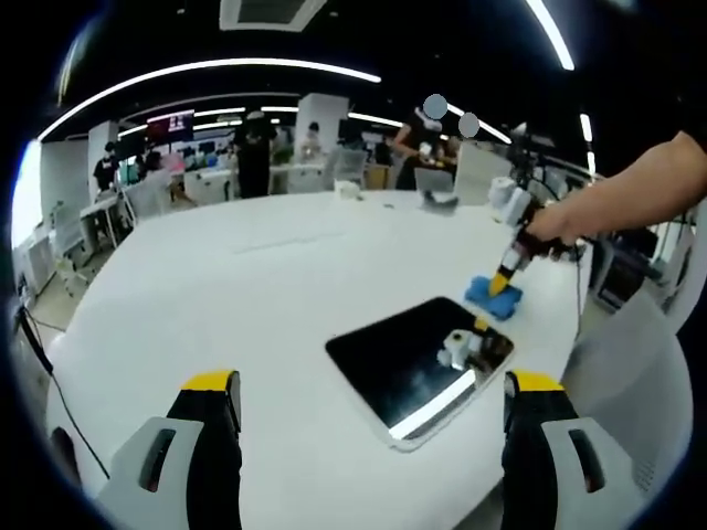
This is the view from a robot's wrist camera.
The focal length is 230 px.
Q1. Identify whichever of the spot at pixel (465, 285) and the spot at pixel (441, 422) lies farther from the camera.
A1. the spot at pixel (465, 285)

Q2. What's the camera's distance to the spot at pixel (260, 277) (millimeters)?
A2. approx. 398 mm

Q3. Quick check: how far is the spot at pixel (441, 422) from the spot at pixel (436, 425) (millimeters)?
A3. approx. 6 mm

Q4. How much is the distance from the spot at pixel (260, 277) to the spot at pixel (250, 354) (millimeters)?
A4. approx. 185 mm

